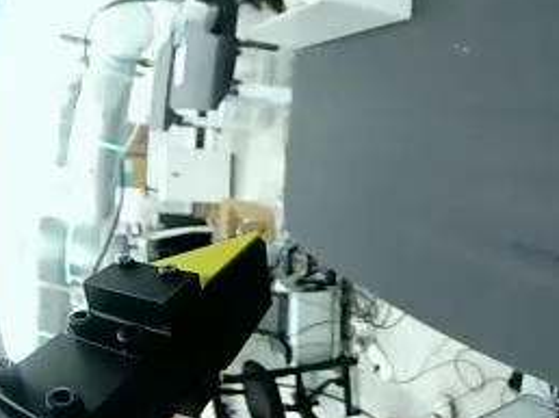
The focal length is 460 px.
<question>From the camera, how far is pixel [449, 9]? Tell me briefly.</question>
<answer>1.6 ft or so.</answer>
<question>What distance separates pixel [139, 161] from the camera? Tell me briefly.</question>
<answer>The camera is 14.3 ft from pixel [139, 161].</answer>
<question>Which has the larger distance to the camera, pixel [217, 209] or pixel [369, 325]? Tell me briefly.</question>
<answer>Pixel [217, 209] is the farther one.</answer>
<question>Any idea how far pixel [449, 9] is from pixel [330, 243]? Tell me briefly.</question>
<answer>I'd say 1.5 ft.</answer>
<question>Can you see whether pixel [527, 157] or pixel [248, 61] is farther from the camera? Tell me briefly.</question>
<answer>I think pixel [248, 61].</answer>
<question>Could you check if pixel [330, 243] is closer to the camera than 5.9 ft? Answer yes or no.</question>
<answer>Yes.</answer>
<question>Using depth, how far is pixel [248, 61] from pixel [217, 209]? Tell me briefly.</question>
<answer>6.9 ft</answer>
